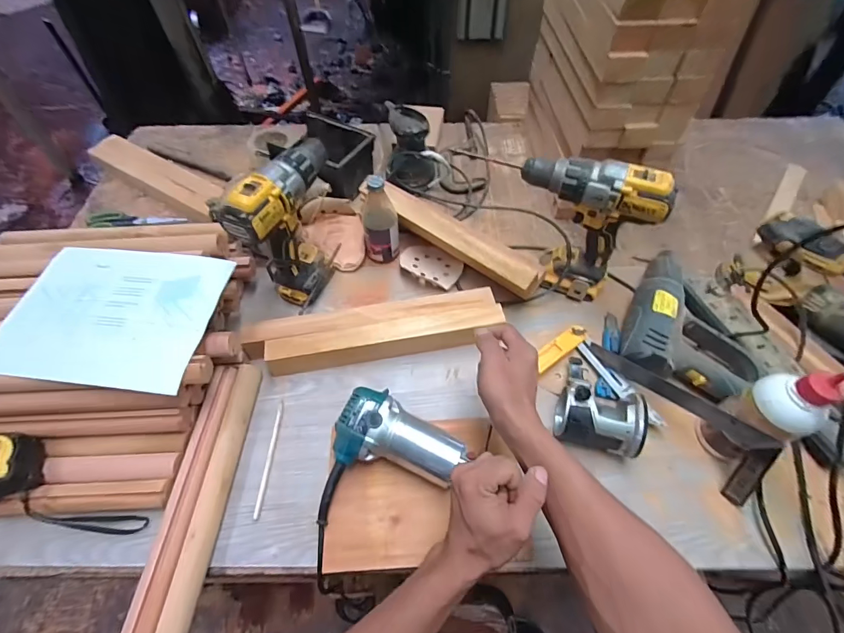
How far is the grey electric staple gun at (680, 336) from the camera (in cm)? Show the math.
Edges: (647, 265), (741, 392)
True span across the line of sight: about 24.9 cm
Apparent span = sqrt((741 - 647)^2 + (392 - 265)^2) = 158 px
Focal length: about 400 px
Depth = focal length * true span / apparent span = 400 * 24.9 / 158 = 63.0 cm
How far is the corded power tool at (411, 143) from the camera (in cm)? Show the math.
Edges: (417, 110), (418, 194)
True span across the line of sight: about 18.0 cm
Apparent span = sqrt((418 - 417)^2 + (194 - 110)^2) = 84 px
Depth = focal length * true span / apparent span = 400 * 18.0 / 84 = 85.7 cm
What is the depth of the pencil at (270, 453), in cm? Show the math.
Edges: (283, 400), (255, 521)
True span across the line of sight: about 17.4 cm
Apparent span = sqrt((283 - 255)^2 + (521 - 400)^2) = 124 px
Depth = focal length * true span / apparent span = 400 * 17.4 / 124 = 56.1 cm
